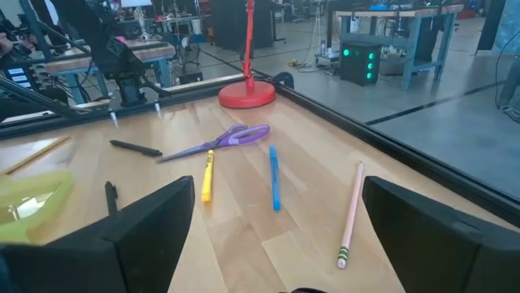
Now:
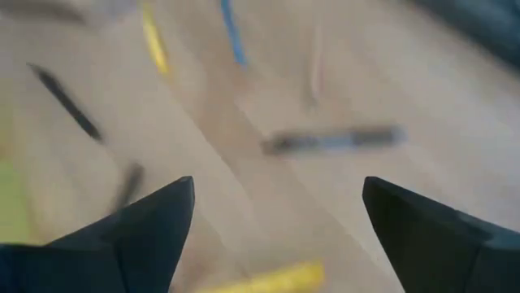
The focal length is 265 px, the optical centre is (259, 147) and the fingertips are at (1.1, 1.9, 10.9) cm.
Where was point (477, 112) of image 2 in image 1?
out of view
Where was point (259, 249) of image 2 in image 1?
out of view
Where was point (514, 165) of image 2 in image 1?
out of view
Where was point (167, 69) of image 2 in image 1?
[208, 200]
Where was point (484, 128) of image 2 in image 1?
out of view
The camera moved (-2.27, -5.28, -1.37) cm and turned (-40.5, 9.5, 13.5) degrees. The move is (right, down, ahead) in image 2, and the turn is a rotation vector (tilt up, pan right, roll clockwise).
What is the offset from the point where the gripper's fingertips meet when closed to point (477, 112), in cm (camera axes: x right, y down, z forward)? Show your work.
In image 1: out of view, so can't triangulate
Estimated depth ≈ 26.2 cm
Right of the camera ≈ 21.9 cm
Down from the camera ≈ -3.4 cm
From the fingertips = (right, down, depth) - fingertips = (21.9, -3.4, 26.2) - (1.1, 1.9, 10.9) = (20.8, -5.3, 15.3) cm
Would the fingertips close on that exact spot? no
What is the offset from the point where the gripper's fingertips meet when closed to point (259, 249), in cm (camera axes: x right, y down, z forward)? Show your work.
In image 1: out of view, so can't triangulate
Estimated depth ≈ 23.8 cm
Right of the camera = (x - centre x) · depth / focal length = (259 - 259) · 23.8 / 265 = 0.0 cm
Down from the camera = (y - centre y) · depth / focal length = (249 - 147) · 23.8 / 265 = 9.2 cm
From the fingertips = (right, down, depth) - fingertips = (0.0, 9.2, 23.8) - (1.1, 1.9, 10.9) = (-1.1, 7.3, 12.9) cm
Would the fingertips close on that exact spot? no
